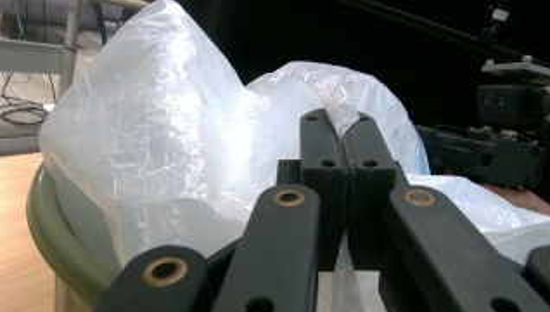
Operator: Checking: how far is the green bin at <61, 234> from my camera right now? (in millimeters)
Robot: 152
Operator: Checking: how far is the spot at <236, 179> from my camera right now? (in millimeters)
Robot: 149
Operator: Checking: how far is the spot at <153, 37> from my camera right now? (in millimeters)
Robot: 183
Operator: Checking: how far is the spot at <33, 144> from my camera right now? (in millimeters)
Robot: 1789
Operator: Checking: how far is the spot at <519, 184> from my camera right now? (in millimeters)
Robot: 241
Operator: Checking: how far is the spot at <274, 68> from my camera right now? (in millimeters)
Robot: 1605
